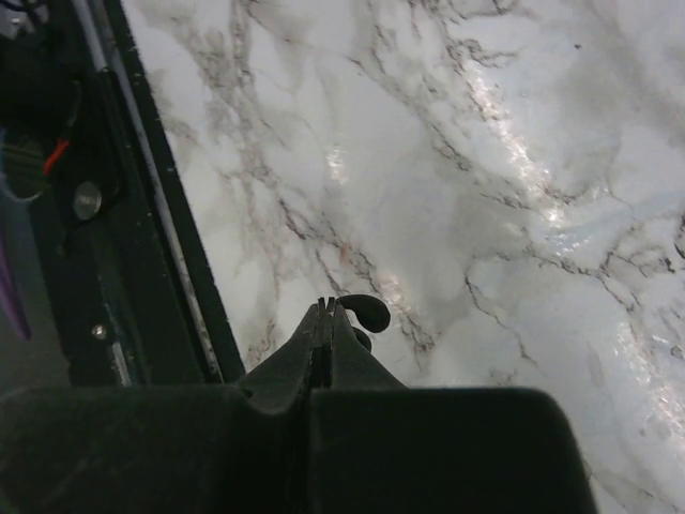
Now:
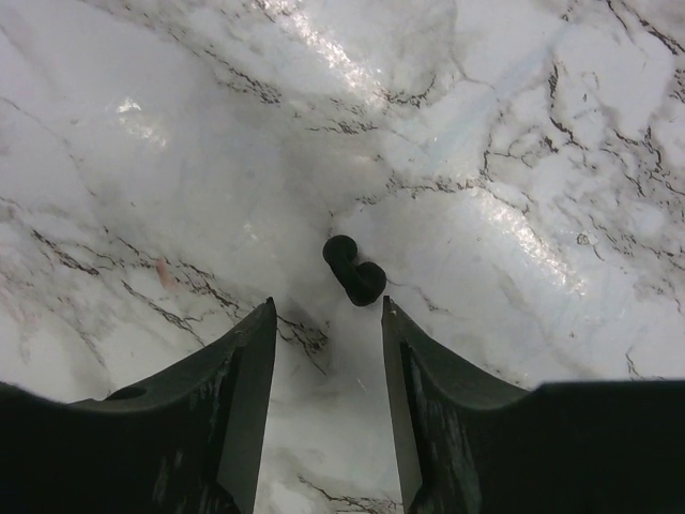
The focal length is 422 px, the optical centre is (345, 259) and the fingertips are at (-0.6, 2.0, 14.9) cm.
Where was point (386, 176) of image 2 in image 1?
[525, 244]
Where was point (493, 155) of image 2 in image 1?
[616, 257]
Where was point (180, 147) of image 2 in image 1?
[391, 179]
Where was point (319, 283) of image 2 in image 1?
[444, 302]
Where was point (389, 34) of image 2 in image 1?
[561, 150]
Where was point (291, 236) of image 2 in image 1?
[439, 261]
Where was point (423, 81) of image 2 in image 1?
[576, 188]
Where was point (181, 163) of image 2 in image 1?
[387, 188]
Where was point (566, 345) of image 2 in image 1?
[634, 439]
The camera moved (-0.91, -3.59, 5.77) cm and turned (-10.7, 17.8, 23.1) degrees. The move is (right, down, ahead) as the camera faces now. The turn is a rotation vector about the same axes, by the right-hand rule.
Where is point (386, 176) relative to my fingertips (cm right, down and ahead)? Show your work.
Match in image 1: (525, 244)
Lens distortion: small
Without the rotation = (525, 244) rotated by (10.7, -17.8, -23.1) degrees = (356, 127)
Disparity in y = 127 - 176 = -49 px
Pixels from centre = 127 - 259 = -132 px
Depth = (focal length * move down - pixels from centre * move ahead) / disparity = (422 * (-3.59) - (-132) * 5.77) / (-49) = (-1514.98 - (-761.64)) / (-49) = -753.34 / (-49) = 15.4 cm
Right of the camera = (x - centre x) * depth / focal length = (386 - 345) * 15.4 / 422 = 1.5 cm
Down from the camera = (y - centre y) * depth / focal length = (176 - 259) * 15.4 / 422 = -3.0 cm
Offset = (right, down, depth) - fingertips = (1.5, -3.0, 15.4) - (-0.6, 2.0, 14.9) = (2.1, -5.0, 0.5) cm
Between the fingers? no
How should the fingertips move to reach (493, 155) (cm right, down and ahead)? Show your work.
Match in image 1: (616, 257)
Lens distortion: small
Without the rotation = (616, 257) rotated by (10.7, -17.8, -23.1) degrees = (432, 111)
Disparity in x = 432 - 493 = -61 px
Pixels from centre = 432 - 345 = 87 px
Depth = (focal length * move right - pixels from centre * move ahead) / disparity = (422 * (-0.91) - 87 * 5.77) / (-61) = (-384.02 - 501.99) / (-61) = -886.01 / (-61) = 14.5 cm
Right of the camera = (x - centre x) * depth / focal length = (493 - 345) * 14.5 / 422 = 5.1 cm
Down from the camera = (y - centre y) * depth / focal length = (155 - 259) * 14.5 / 422 = -3.6 cm
Offset = (right, down, depth) - fingertips = (5.1, -3.6, 14.5) - (-0.6, 2.0, 14.9) = (5.7, -5.6, -0.4) cm
Between the fingers? no
